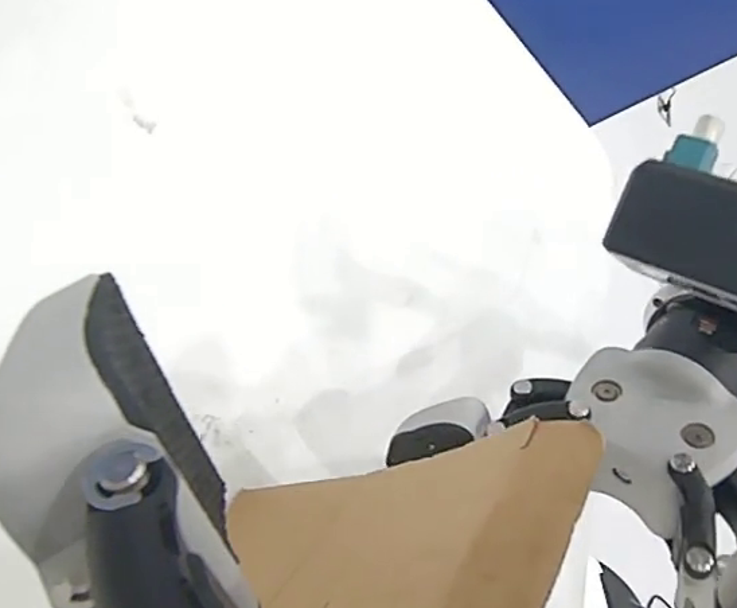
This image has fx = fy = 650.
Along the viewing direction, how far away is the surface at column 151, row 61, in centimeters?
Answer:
29.9 cm
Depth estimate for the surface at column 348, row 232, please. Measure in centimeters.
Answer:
35.2 cm
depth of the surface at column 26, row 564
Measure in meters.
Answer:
0.221 m
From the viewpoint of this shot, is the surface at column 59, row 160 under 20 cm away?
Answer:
Nope
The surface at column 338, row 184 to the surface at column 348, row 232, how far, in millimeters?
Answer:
27 mm
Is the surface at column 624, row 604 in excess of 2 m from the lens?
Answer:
Nope
